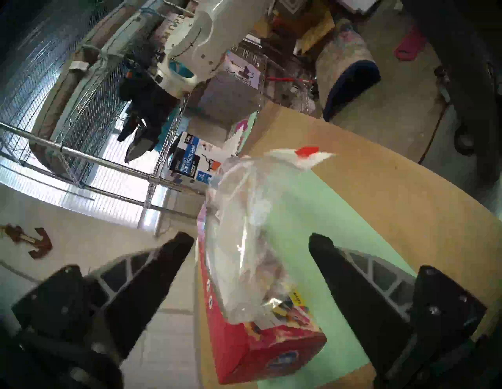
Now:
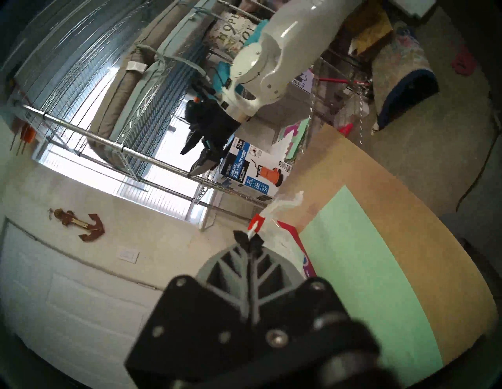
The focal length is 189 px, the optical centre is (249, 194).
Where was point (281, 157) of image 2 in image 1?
[233, 152]
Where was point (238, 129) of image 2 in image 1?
[189, 129]
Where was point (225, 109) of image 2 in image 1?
[159, 83]
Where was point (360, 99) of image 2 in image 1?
[306, 96]
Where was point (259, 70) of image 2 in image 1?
[192, 41]
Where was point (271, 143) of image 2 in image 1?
[223, 141]
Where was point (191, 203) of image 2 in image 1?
[143, 208]
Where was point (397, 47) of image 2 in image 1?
[339, 43]
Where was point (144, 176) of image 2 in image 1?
[90, 183]
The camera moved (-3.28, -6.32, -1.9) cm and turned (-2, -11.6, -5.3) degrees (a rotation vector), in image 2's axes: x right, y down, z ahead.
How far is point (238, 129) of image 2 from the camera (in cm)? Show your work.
In image 1: (189, 129)
Lens distortion: small
Without the rotation = (189, 129) rotated by (2, 11.6, 5.3) degrees = (235, 121)
Shift in y = 121 - 129 = -8 px, too small to triangulate
Depth by eye ≈ 149.3 cm
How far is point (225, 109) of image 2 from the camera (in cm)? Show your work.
In image 1: (159, 83)
Lens distortion: too large to triangulate
Depth by eye ≈ 36.4 cm
